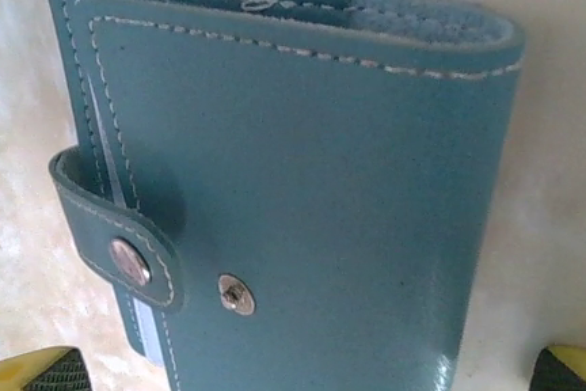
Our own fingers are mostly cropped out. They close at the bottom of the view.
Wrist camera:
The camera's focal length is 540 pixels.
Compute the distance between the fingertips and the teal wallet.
Roughly 0.024 m.
